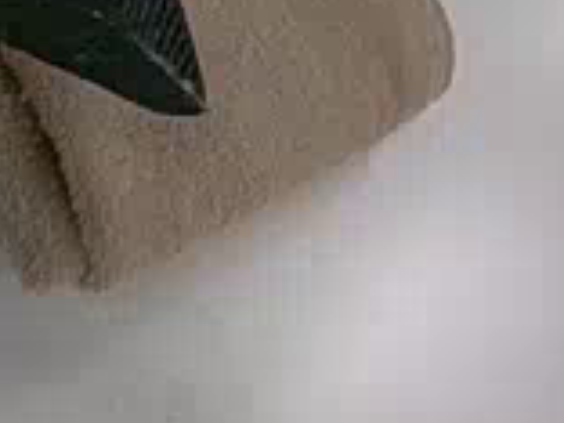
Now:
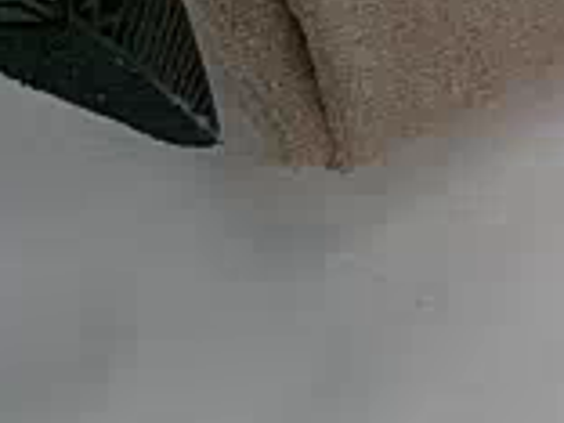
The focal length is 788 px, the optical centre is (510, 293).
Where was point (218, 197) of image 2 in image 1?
out of view
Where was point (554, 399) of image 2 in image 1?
out of view
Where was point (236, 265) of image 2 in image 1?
out of view
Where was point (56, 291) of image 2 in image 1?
out of view
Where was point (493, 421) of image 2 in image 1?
out of view
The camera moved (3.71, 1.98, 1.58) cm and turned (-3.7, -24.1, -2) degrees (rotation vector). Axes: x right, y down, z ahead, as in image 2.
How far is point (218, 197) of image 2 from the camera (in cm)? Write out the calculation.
Same point in image 1: out of view, so can't triangulate
Depth by eye ≈ 24.8 cm
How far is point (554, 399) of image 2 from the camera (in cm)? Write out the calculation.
Same point in image 1: out of view, so can't triangulate
Depth by eye ≈ 32.2 cm
